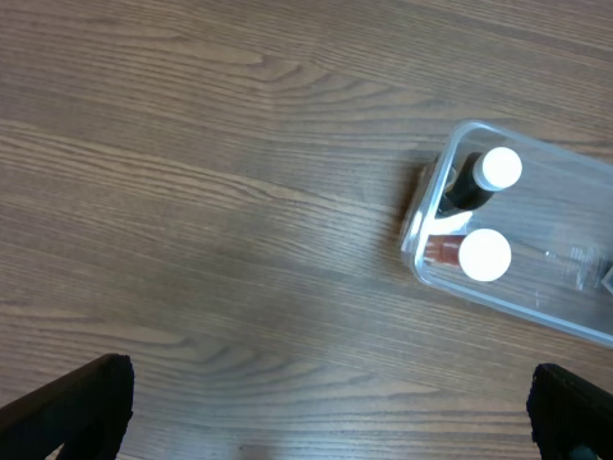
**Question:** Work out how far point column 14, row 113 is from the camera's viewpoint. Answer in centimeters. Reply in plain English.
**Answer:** Somewhere near 40.9 centimetres.

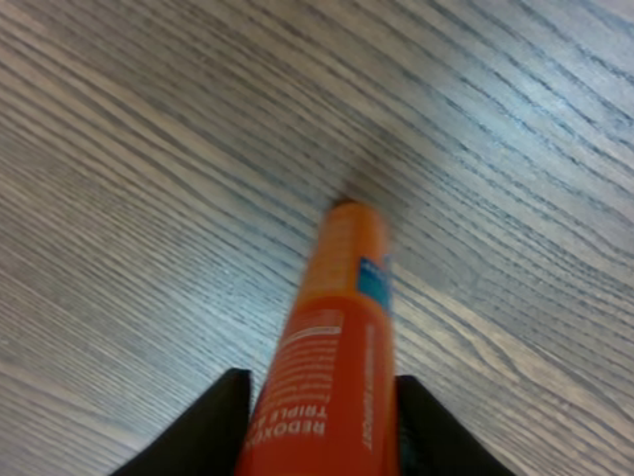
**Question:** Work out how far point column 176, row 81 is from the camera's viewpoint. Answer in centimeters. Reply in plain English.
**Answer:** Somewhere near 15.9 centimetres.

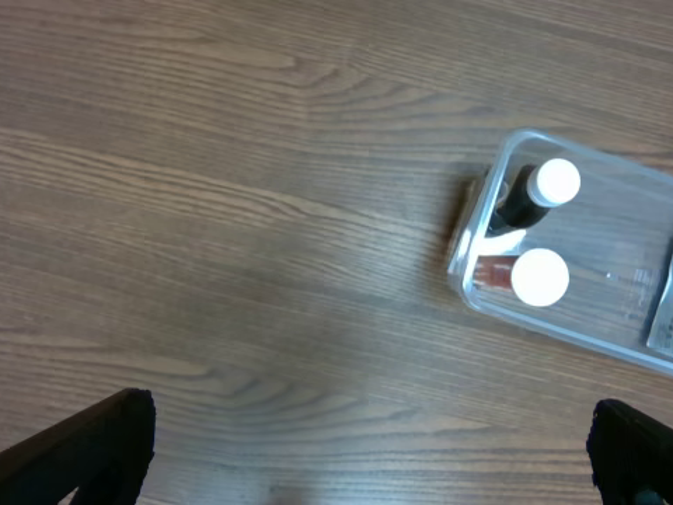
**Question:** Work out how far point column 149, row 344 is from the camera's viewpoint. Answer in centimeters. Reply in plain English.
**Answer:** Somewhere near 40.4 centimetres.

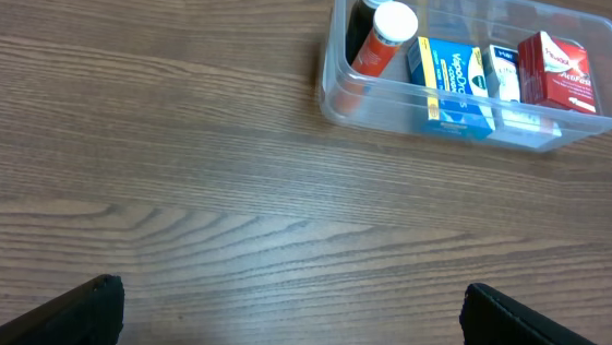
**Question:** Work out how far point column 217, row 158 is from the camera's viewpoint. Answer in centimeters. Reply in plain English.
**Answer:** Somewhere near 34.8 centimetres.

